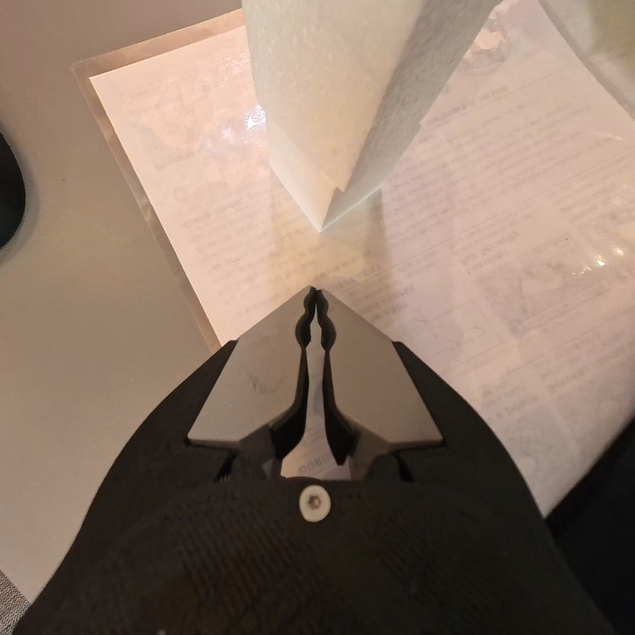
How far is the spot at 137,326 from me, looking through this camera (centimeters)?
about 14.3 cm
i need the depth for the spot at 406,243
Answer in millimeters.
about 156 mm
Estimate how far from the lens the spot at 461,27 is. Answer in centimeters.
about 6.1 cm
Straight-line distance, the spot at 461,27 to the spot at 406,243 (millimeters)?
about 100 mm
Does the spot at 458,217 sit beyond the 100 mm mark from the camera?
yep
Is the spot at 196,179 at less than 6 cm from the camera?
nope
